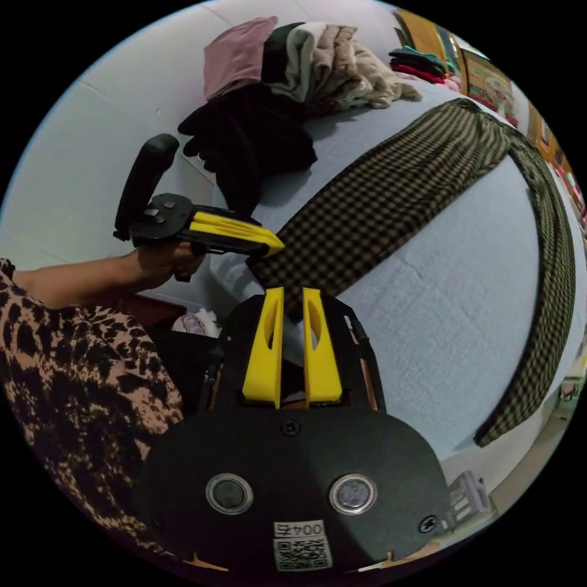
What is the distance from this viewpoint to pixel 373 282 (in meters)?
0.221

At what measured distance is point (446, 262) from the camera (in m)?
0.183

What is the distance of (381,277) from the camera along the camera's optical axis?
218 millimetres

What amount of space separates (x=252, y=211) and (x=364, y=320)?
1.003 feet

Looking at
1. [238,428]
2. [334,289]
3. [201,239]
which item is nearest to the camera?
[238,428]

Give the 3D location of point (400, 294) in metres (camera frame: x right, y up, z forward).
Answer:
(0.143, 0.005, 0.204)

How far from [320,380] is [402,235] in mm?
240

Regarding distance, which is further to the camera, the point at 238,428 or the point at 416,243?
the point at 416,243

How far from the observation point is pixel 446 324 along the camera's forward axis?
17.0cm

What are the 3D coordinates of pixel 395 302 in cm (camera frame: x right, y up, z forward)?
(13.6, -0.6, 20.4)

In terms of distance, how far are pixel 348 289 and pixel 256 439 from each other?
0.219m

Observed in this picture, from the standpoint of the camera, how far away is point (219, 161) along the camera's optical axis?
0.999 ft

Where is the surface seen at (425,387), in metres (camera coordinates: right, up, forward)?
(0.170, -0.115, 0.164)

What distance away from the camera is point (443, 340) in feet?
0.551

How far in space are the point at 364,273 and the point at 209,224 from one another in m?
0.207

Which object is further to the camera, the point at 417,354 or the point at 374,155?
the point at 374,155

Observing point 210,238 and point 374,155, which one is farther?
point 374,155

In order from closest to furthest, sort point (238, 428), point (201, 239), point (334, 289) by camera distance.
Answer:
1. point (238, 428)
2. point (201, 239)
3. point (334, 289)

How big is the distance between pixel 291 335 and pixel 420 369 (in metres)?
0.187

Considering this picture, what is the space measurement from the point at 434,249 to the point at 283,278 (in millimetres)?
237

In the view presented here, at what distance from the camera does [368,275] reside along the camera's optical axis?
22.6cm

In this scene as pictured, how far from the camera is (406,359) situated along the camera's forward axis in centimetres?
18.4

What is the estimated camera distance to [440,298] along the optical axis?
180 millimetres
